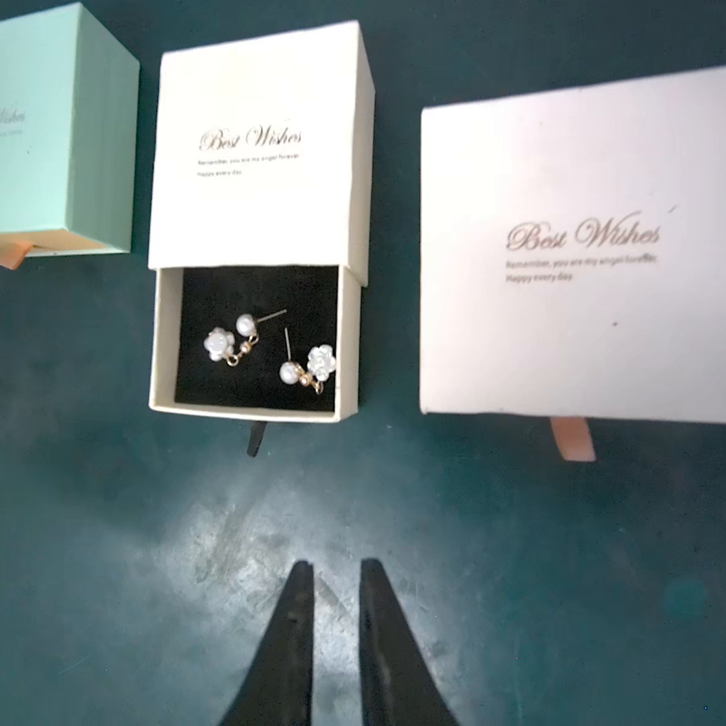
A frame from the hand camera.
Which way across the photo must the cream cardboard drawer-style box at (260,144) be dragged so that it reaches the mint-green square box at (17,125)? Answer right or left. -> left
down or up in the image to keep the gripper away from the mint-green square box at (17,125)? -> down
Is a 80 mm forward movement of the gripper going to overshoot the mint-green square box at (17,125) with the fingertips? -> no
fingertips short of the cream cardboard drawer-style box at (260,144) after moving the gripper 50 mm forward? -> yes
